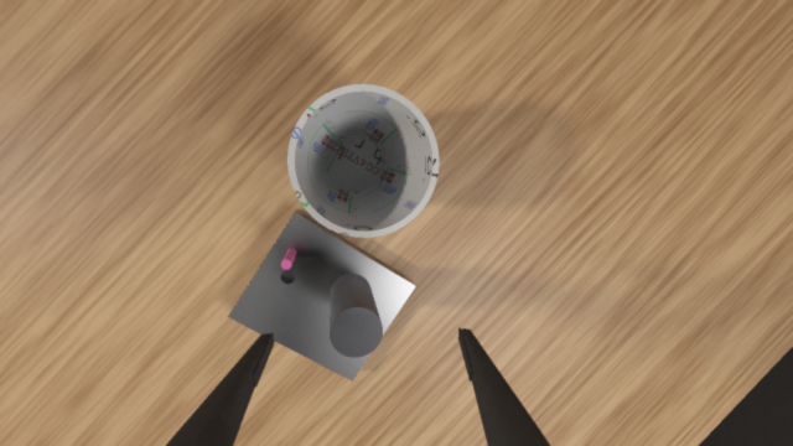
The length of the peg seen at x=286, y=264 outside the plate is 2.7 cm.
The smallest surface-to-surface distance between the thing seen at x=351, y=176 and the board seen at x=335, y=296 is 2.0 cm.
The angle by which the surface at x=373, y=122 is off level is 82°.
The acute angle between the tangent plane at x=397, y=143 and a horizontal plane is 82°.
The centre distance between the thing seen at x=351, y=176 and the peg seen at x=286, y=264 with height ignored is 6.4 cm.
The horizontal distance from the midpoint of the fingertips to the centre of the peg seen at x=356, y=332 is 1.1 cm.
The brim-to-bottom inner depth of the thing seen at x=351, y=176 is 8.4 cm.
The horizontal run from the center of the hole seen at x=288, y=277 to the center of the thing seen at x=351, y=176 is 7.8 cm.
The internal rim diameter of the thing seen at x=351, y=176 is 5.5 cm.
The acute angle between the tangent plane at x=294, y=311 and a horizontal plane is 0°.
